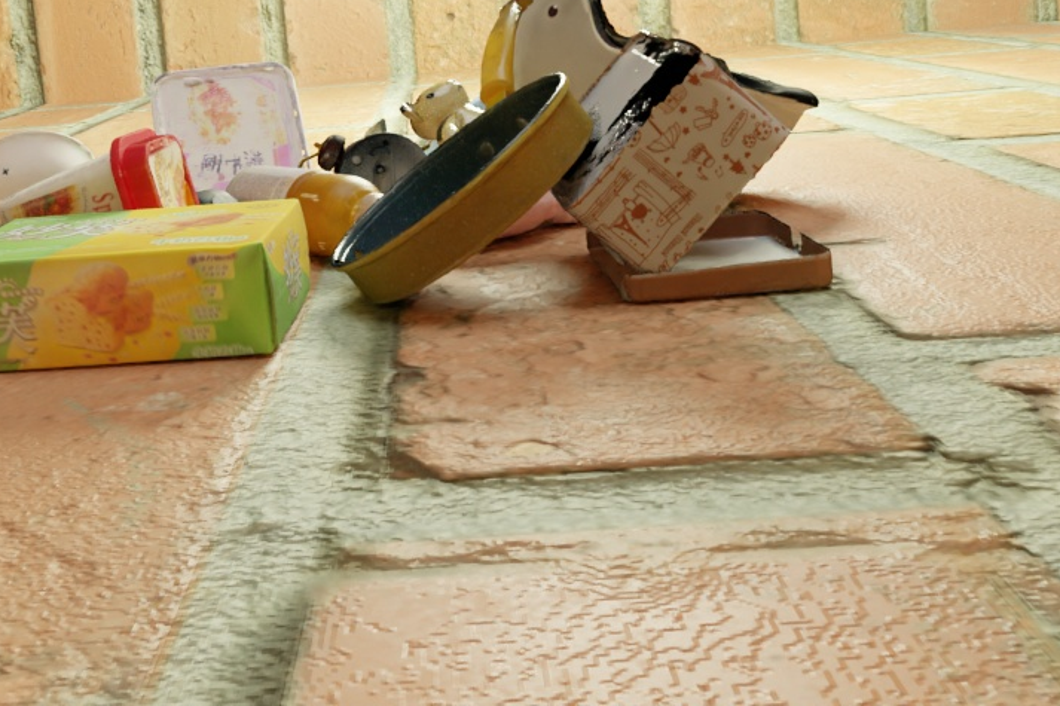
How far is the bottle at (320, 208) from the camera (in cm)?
107.0
